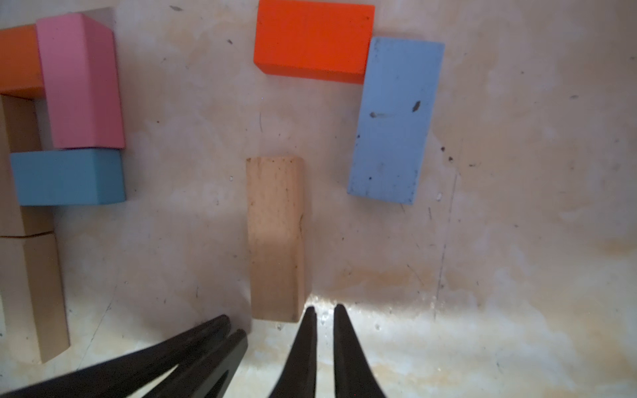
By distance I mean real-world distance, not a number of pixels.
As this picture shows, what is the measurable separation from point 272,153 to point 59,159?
11.5 cm

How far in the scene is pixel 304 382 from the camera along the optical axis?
62 millimetres

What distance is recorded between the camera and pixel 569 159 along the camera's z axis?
9.5 centimetres

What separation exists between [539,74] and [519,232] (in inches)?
2.50

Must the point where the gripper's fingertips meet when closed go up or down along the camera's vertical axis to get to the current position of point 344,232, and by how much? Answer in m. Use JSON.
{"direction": "up", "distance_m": 0.033}

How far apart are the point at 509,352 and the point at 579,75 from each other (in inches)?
4.67

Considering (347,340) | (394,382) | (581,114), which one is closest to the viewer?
(347,340)

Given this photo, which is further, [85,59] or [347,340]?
[85,59]

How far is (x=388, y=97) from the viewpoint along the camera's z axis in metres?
0.090

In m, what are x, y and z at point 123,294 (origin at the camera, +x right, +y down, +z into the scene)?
(-0.124, 0.058, 0.140)

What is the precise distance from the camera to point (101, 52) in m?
0.116

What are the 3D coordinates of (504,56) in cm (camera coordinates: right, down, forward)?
(7.8, -5.5, 9.5)

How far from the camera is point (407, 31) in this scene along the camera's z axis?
0.327 feet

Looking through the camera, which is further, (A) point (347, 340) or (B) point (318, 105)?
(B) point (318, 105)

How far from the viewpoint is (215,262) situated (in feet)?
0.418

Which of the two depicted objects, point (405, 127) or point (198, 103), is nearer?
point (405, 127)

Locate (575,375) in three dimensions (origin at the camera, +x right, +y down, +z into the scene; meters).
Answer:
(0.119, 0.078, 0.104)

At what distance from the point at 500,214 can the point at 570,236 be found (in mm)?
29

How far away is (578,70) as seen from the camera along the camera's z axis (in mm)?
91

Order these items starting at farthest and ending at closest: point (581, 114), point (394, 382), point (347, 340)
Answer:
1. point (394, 382)
2. point (581, 114)
3. point (347, 340)

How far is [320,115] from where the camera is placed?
0.360ft

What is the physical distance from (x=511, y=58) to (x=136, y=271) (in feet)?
0.725

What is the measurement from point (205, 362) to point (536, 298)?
0.152 metres

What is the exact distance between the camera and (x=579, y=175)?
0.095m

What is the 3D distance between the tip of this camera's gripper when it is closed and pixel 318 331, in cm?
0.6

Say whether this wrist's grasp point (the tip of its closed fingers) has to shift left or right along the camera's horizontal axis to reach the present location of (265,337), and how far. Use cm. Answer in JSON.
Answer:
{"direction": "left", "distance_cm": 3.2}

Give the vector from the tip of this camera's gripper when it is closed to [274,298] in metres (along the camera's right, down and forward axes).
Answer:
(-0.023, -0.004, 0.014)
